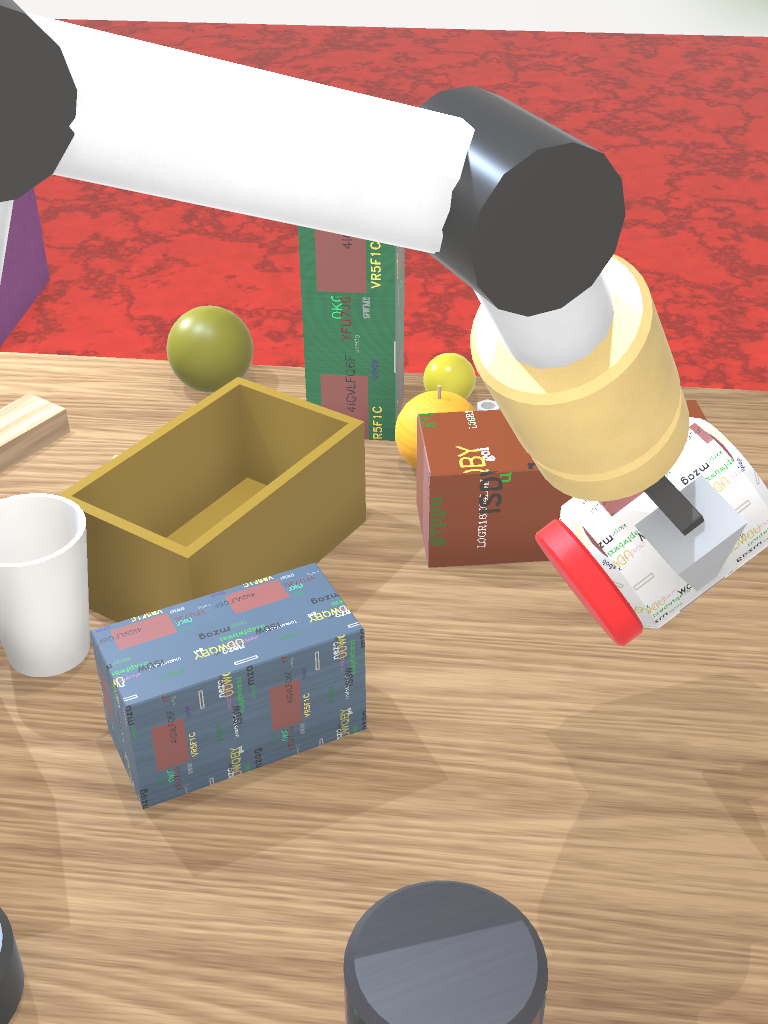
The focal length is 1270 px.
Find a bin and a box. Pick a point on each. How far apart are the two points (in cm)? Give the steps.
Bin: pixel (211, 484), depth ≈ 86.2 cm
Box: pixel (231, 682), depth ≈ 63.5 cm
Gap in the image plane ≈ 11.2 cm
Depth gap = 86.2 - 63.5 = 22.7 cm
Distance = sqrt(gap in the image plane^2 + depth gap^2) = sqrt(11.2^2 + 22.7^2) = 25.3 cm
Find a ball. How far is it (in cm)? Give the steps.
Location: (450, 374)
Edges: (425, 369), (474, 378)
Size in pixels = sqrt((474 - 425)^2 + (378 - 369)^2) = 50 px
Real size ≈ 3.8 cm
Depth = focal length * real size / size in pixels = 1270 * 3.8 / 50 = 96.5 cm
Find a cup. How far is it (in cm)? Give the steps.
Location: (45, 585)
Edges: (44, 676), (45, 494)
Size in pixels = sqrt((45 - 44)^2 + (676 - 494)^2) = 182 px
Real size ≈ 10.5 cm
Depth = focal length * real size / size in pixels = 1270 * 10.5 / 182 = 73.3 cm
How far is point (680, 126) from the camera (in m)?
3.998
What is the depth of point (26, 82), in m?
0.345
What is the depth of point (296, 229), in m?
3.371
